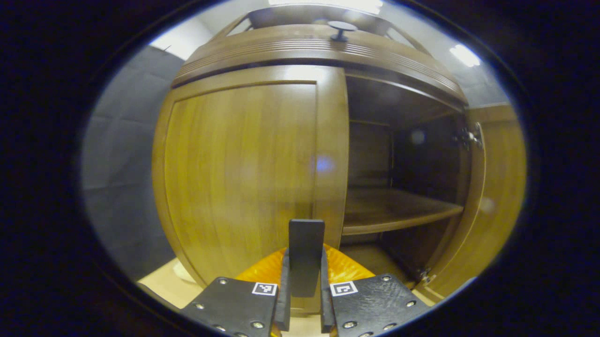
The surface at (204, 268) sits 170 mm from the camera.
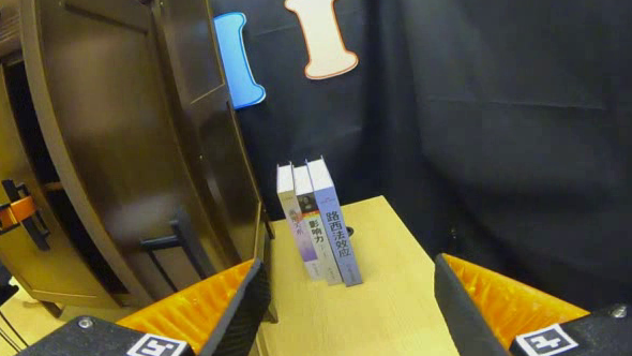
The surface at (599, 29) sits 332 mm from the camera.
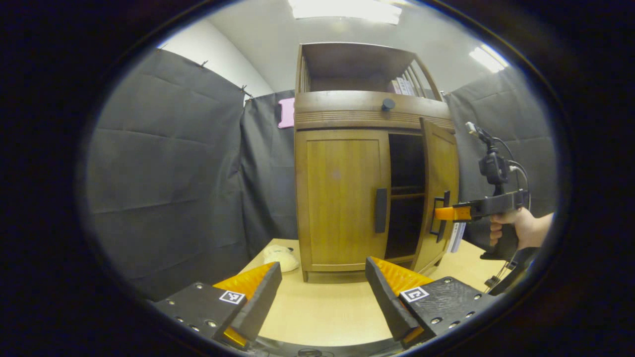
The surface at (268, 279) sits 96 mm from the camera.
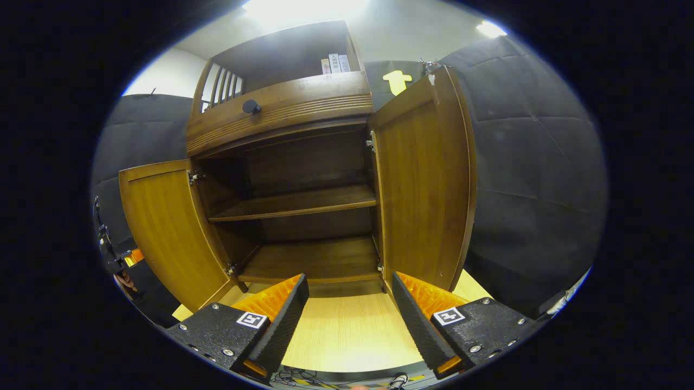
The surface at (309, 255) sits 615 mm from the camera.
